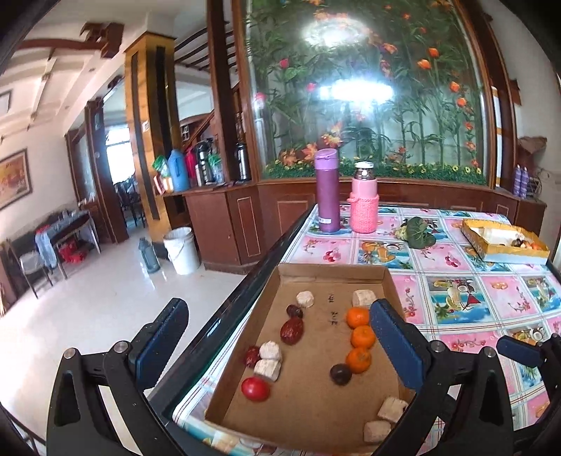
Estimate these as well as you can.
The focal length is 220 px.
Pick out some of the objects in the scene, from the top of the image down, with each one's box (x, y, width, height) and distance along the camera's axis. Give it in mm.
1. purple thermos bottle: [315, 149, 25, 84], 513 mm
2. blue plastic jug: [168, 149, 22, 43], 1583 mm
3. pink bottle: [347, 162, 32, 72], 512 mm
4. white plastic bucket: [163, 227, 37, 48], 1757 mm
5. brown cardboard box: [205, 264, 207, 190], 177 mm
6. white candy block: [352, 289, 25, 19], 293 mm
7. white candy block: [296, 291, 18, 17], 328 mm
8. dried red date: [286, 304, 17, 14], 310 mm
9. small orange fruit: [346, 307, 23, 22], 265 mm
10. dried red date: [280, 317, 24, 28], 265 mm
11. small orange fruit: [351, 325, 25, 24], 234 mm
12. white candy block: [259, 341, 23, 21], 230 mm
13. dried red date: [244, 346, 17, 22], 234 mm
14. small orange fruit: [345, 347, 27, 27], 203 mm
15. white candy block: [254, 359, 27, 23], 210 mm
16. red tomato: [241, 377, 29, 25], 186 mm

